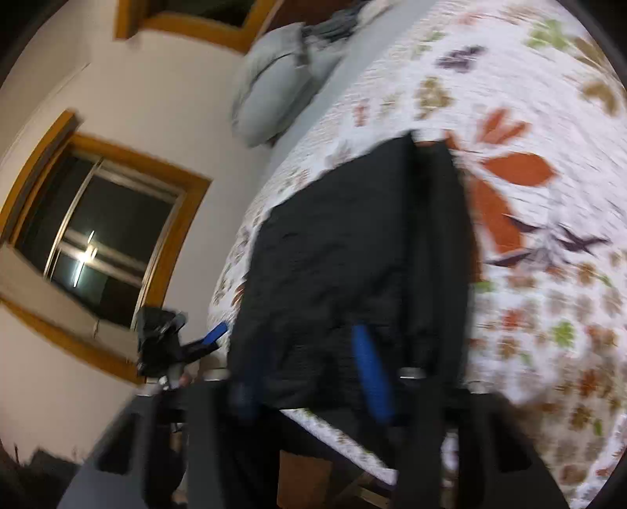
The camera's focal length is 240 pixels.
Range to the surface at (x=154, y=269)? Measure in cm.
146.1 centimetres
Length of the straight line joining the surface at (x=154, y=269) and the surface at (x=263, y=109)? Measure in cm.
129.5 centimetres
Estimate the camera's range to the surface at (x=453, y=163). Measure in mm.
138 millimetres
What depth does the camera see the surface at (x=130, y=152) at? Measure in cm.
141.8 centimetres
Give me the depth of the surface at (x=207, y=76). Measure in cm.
155.3 centimetres
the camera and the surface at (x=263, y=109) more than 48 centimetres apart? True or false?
True
